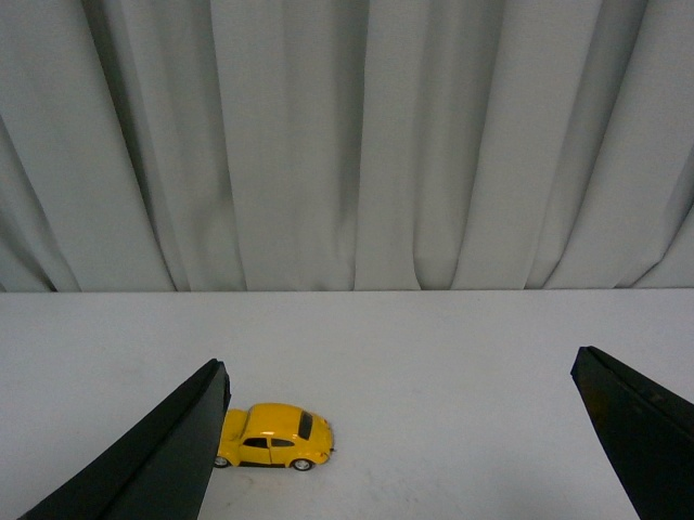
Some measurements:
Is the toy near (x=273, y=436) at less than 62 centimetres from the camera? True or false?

true

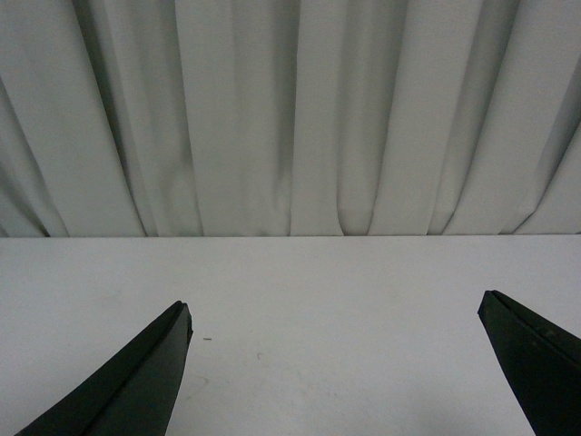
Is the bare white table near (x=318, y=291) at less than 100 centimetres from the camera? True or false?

true

